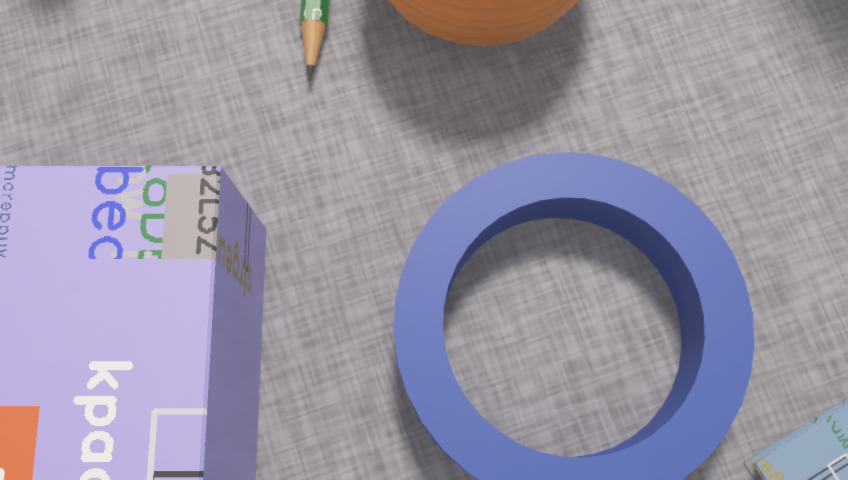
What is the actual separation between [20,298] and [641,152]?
193mm

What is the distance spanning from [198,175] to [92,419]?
0.064 meters

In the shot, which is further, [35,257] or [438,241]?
[438,241]

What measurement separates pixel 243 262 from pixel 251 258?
11 mm

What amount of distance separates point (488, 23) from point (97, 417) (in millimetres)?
152

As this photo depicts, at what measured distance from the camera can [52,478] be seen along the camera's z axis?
0.201 meters

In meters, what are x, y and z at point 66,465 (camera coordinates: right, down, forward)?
(-0.083, 0.052, 0.202)

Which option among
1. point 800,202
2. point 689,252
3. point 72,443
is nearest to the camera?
point 72,443

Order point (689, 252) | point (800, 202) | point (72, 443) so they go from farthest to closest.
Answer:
point (800, 202)
point (689, 252)
point (72, 443)

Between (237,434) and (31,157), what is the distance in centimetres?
12.4

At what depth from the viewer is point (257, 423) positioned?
268 millimetres

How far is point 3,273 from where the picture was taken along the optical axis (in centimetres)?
21.3

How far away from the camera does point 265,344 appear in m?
0.275

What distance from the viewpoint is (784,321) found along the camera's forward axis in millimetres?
276

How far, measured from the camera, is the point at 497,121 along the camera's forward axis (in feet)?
0.960

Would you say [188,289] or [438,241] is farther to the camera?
[438,241]

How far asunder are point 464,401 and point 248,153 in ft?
0.365

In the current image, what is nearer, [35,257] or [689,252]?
[35,257]

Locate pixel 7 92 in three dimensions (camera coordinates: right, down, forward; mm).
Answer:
(-142, -50, 295)

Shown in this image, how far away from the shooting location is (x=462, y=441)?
0.244 m

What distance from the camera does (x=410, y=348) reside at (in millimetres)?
251

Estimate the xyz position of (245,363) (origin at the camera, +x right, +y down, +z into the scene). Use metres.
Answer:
(-0.051, 0.036, 0.250)

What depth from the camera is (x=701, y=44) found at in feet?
0.981
